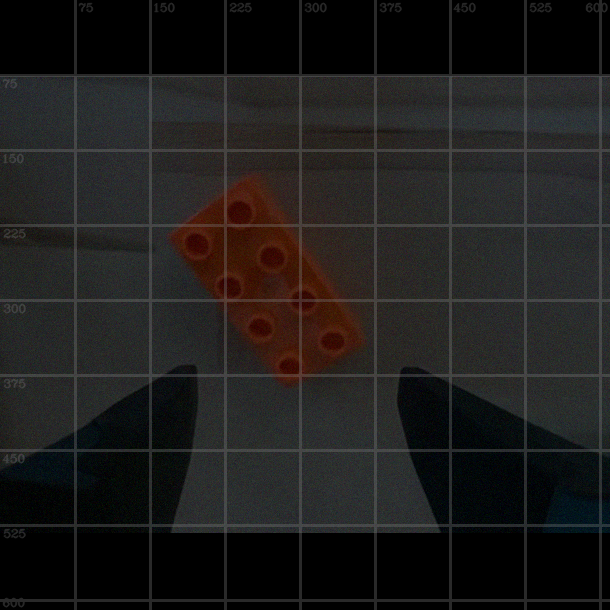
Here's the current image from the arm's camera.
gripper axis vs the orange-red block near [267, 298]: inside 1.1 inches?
yes

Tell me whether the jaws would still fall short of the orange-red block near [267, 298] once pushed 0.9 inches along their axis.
yes

